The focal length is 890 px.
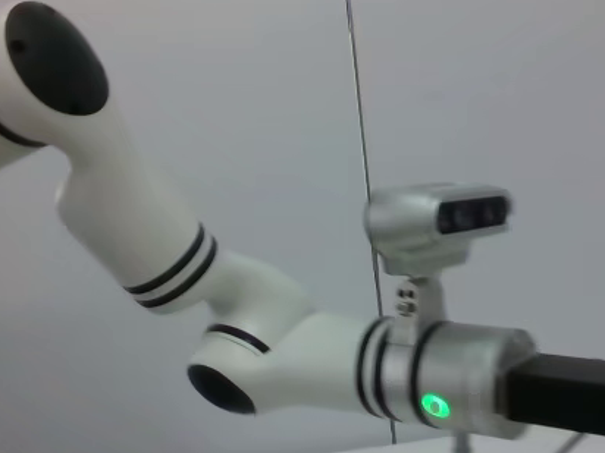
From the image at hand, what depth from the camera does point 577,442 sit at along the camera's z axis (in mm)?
791

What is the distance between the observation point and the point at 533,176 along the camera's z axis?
84.9cm

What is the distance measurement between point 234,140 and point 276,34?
104mm

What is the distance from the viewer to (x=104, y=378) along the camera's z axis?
832mm

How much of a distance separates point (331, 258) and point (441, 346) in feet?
1.053

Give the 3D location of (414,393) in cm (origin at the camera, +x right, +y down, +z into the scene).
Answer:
(6.8, 10.1, 52.9)

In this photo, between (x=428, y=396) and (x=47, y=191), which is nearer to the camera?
(x=428, y=396)

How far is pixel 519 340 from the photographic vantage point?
20.20 inches

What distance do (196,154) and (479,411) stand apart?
16.49 inches

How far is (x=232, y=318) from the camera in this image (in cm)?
59.5

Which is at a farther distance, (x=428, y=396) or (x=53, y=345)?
(x=53, y=345)

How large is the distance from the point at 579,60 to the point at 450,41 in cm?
12.6

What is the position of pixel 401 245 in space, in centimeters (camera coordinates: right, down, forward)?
(5.9, 1.1, 52.6)

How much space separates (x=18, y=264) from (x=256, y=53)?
288mm

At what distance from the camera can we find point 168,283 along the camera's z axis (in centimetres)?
56.2

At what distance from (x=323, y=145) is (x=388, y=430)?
0.922 ft

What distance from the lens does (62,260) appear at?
2.703 feet

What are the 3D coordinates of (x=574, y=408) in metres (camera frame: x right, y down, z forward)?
(0.148, 0.099, 0.474)

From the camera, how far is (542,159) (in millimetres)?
848

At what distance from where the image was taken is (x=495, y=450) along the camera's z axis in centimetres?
80.5

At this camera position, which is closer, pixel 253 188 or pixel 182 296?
pixel 182 296
